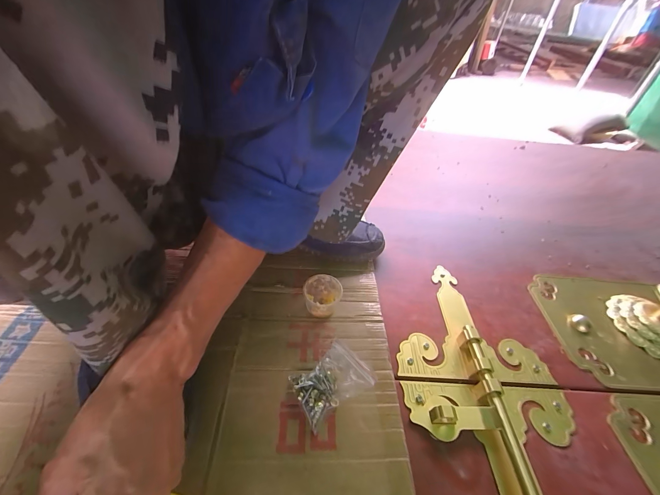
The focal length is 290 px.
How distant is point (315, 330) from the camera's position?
0.40 m

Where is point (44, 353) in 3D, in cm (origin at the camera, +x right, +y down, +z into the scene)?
(-33.9, 12.6, 34.7)

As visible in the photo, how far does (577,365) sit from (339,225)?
0.39 metres

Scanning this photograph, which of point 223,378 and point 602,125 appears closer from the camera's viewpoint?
point 223,378

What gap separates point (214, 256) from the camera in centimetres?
23.2

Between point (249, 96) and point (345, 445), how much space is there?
33.0 centimetres

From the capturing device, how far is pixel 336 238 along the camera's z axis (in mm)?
412

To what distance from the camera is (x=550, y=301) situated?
472 mm

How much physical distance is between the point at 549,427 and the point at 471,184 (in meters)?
0.52

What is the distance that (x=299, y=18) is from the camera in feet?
0.50

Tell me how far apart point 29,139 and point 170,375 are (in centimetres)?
18.3

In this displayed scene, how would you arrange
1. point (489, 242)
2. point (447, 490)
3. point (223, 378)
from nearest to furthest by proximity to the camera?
point (447, 490) → point (223, 378) → point (489, 242)

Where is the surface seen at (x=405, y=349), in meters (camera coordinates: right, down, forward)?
(0.102, 0.138, 0.394)

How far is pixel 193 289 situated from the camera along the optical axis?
0.724 ft

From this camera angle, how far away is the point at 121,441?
18.4 cm

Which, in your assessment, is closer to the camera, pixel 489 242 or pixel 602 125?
pixel 489 242

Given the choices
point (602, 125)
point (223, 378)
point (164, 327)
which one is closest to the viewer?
point (164, 327)

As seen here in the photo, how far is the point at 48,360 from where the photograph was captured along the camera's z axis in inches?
13.44

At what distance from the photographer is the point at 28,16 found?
0.07m

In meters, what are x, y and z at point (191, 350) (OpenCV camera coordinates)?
(-0.106, 0.079, 0.223)

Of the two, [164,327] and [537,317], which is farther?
[537,317]

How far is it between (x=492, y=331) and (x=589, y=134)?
175.6 centimetres

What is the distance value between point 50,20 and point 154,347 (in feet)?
0.62
